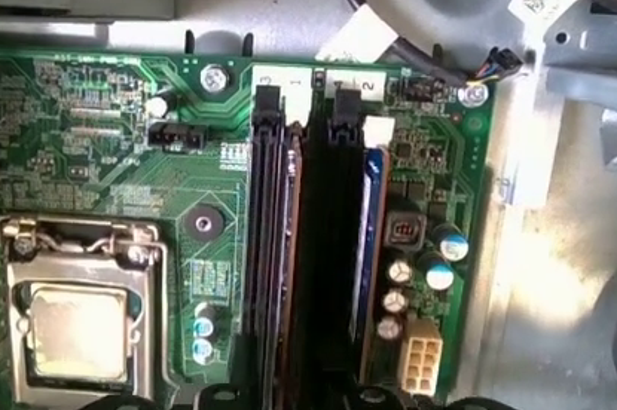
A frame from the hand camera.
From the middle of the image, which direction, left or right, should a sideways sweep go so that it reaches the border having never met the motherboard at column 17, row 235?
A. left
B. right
B.
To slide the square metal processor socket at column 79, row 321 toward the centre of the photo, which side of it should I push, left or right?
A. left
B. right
A.
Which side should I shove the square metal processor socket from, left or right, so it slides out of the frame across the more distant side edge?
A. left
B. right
A.
